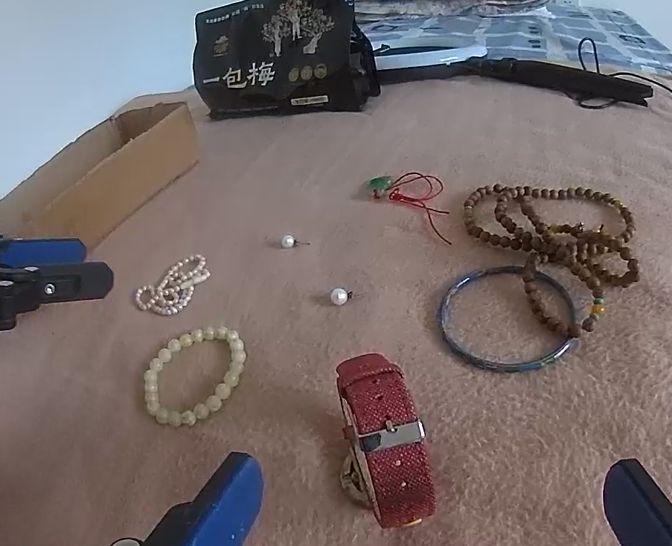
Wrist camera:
Of point (344, 73) and point (592, 265), nearest the camera position is point (592, 265).
The nearer to the camera, of point (459, 535) and point (199, 130), is point (459, 535).
Measured from the camera, point (388, 294) is 245 millimeters away.
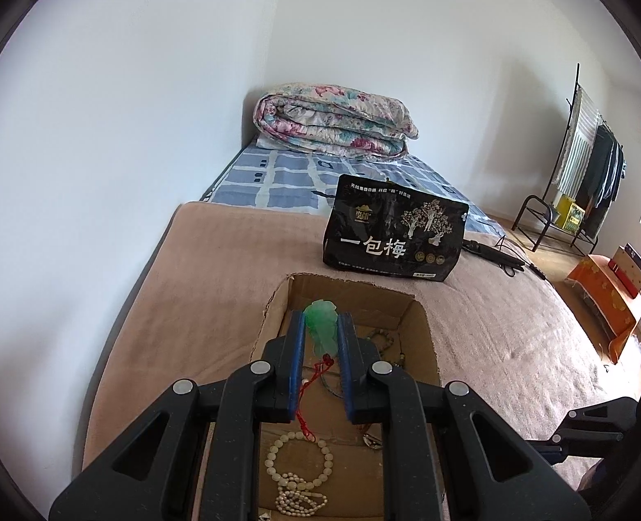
Of point (373, 319) and point (438, 178), nearest the camera position is point (373, 319).
The nearer to the camera, of point (379, 263) and point (508, 181), is point (379, 263).
Measured from the camera, point (262, 80) is 1103 millimeters away.
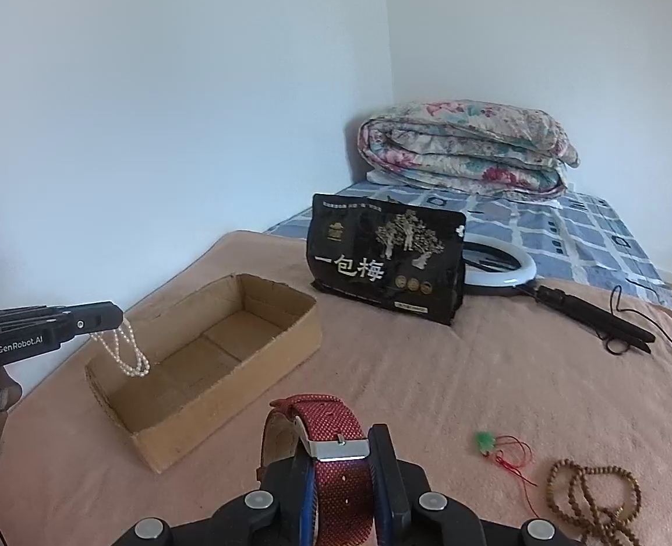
Of point (551, 91) and point (570, 488), nearest the camera position is point (570, 488).
The nearer to the camera, of point (612, 257) and point (587, 412), is point (587, 412).
Measured from the camera, point (570, 495) is 214 millimeters away.
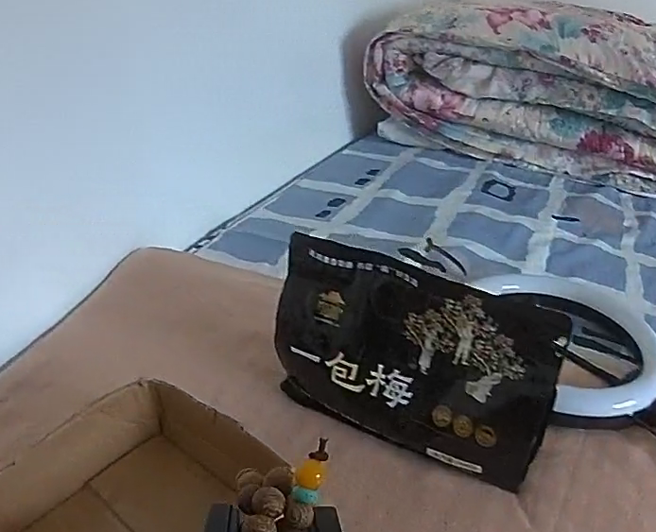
Of point (616, 288) and point (48, 34), nearest the camera position is point (48, 34).
The nearer to the camera, of point (525, 183) and point (295, 520), is point (295, 520).
Measured from the camera, point (118, 454) is 437 millimeters away.
